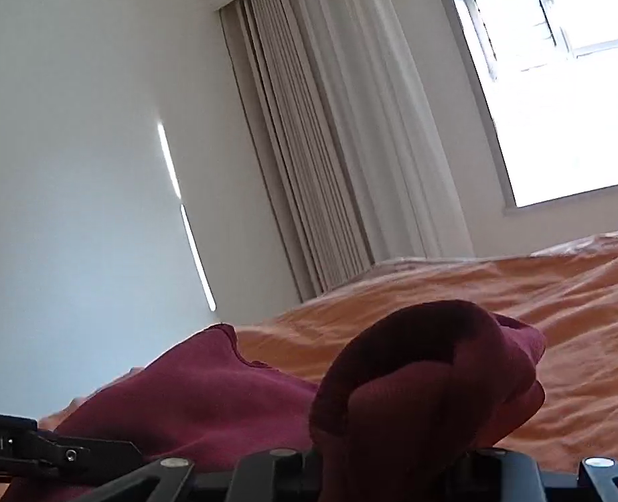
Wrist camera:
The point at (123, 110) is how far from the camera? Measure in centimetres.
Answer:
approx. 220.8 centimetres
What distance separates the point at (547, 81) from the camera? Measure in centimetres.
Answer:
approx. 272.3 centimetres
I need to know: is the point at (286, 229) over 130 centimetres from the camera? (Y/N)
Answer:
Y
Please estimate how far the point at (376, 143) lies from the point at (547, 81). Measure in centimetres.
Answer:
approx. 117.9 centimetres
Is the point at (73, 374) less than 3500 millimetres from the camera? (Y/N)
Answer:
Y
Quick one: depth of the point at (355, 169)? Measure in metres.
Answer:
approx. 2.824 metres
